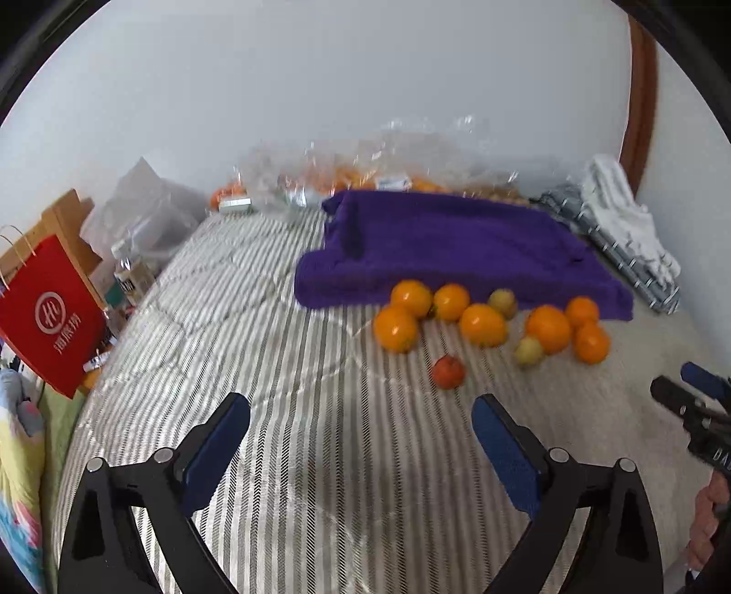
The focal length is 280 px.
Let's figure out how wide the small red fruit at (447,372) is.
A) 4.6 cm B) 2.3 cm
B) 2.3 cm

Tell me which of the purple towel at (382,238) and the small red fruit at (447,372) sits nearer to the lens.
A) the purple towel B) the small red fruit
B) the small red fruit

